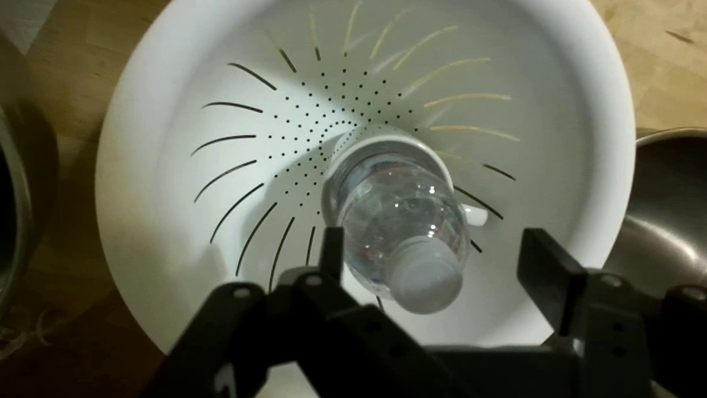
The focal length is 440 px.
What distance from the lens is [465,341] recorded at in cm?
29.3

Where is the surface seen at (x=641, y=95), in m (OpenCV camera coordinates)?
(0.260, -0.093, 0.396)

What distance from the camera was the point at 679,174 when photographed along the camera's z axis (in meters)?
0.34

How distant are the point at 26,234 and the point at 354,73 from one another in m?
0.23

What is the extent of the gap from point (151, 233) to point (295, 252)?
0.16 meters

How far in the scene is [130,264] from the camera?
0.20 m

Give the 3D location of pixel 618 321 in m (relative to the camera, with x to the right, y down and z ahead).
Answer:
(0.058, 0.027, 0.096)

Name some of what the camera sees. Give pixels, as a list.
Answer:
- clear plastic bottle (403, 224)

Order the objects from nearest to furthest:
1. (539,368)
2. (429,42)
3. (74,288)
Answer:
(539,368)
(429,42)
(74,288)

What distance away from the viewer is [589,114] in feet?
0.73

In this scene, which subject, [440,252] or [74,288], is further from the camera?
[74,288]

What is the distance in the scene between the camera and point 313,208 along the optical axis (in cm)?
36.7

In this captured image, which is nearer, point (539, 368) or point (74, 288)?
point (539, 368)

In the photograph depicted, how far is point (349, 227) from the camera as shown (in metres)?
0.20

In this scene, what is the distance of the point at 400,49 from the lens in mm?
312

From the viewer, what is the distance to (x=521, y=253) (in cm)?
16.5

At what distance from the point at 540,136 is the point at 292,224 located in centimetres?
19.7

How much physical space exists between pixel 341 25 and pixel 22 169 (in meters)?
0.19
